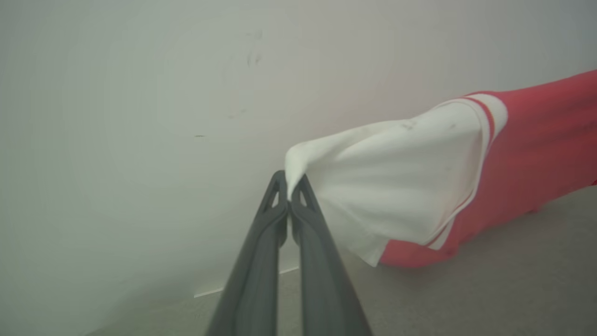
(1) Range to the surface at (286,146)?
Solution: around 381 millimeters
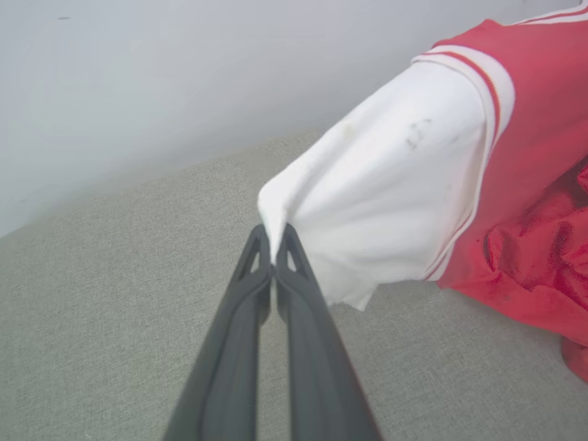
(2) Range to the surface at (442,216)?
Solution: around 155 millimeters
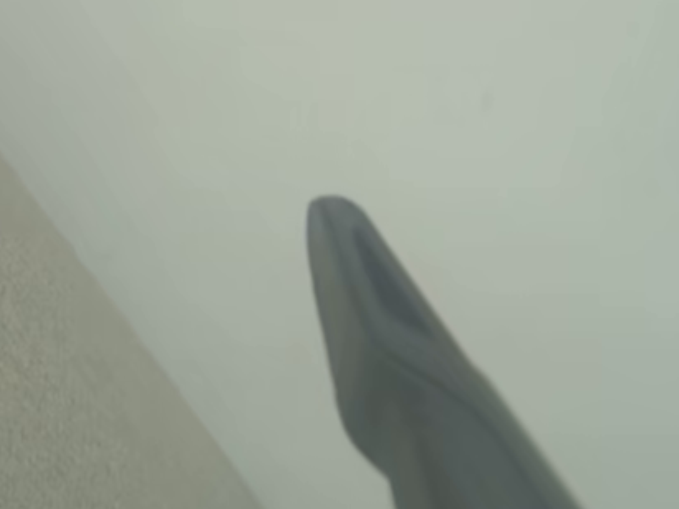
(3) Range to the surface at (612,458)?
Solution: around 934 millimeters
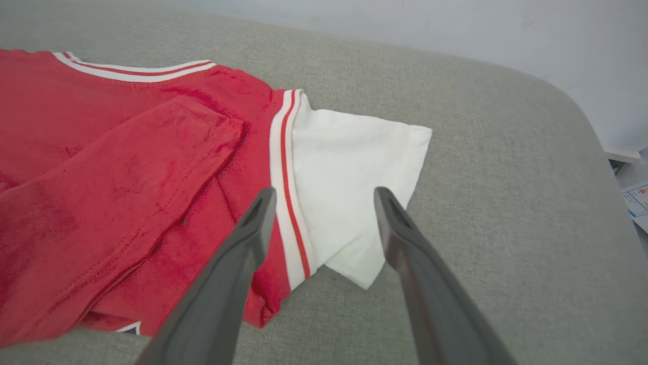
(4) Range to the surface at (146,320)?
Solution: around 135 millimeters
